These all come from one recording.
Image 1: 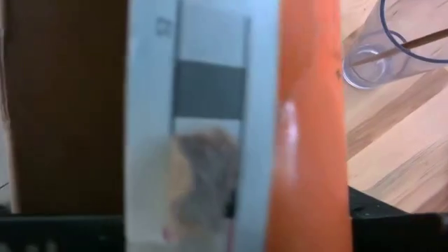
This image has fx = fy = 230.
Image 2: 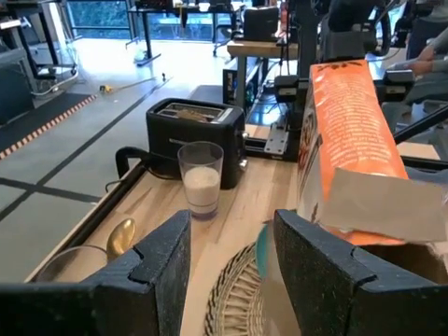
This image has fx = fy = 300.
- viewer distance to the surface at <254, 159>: 83.3 cm
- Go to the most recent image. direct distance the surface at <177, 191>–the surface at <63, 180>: 181.6 cm
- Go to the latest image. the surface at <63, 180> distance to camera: 217.0 cm
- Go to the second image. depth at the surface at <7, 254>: 158.0 cm
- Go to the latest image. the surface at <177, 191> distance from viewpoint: 71.0 cm
